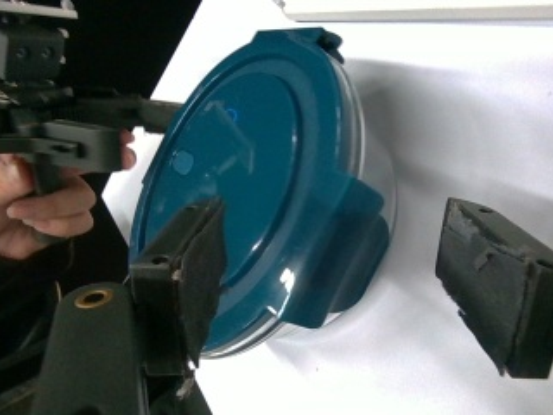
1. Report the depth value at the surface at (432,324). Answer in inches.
5.8 in.
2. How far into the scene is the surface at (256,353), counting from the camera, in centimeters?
21.1 cm.
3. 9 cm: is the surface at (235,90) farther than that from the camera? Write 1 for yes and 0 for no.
1
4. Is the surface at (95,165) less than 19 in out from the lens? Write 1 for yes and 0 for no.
1
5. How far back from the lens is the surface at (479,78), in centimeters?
16.4 cm.
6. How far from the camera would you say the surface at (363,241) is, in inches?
4.7 in.
